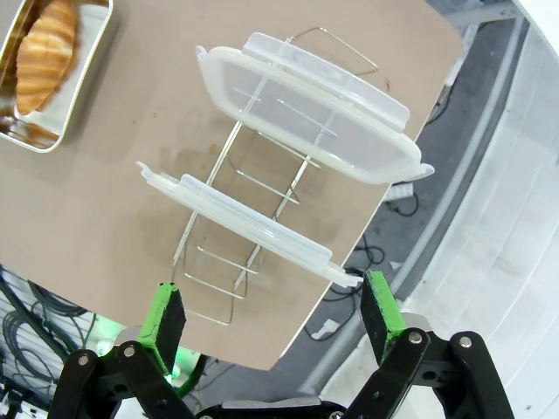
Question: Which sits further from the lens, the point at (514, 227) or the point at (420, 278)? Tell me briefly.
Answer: The point at (420, 278) is more distant.

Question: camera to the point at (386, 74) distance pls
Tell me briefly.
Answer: Its depth is about 14.2 inches.

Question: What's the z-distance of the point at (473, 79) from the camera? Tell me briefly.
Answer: Depth: 51.8 inches.

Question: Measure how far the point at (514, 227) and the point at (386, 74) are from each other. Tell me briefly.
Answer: Somewhere around 47.2 inches.

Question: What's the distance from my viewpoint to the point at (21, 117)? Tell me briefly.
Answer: Around 11.5 inches.

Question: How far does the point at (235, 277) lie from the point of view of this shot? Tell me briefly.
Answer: Close to 15.9 inches.

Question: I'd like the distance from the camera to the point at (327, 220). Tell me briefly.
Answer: I'd estimate 15.8 inches.

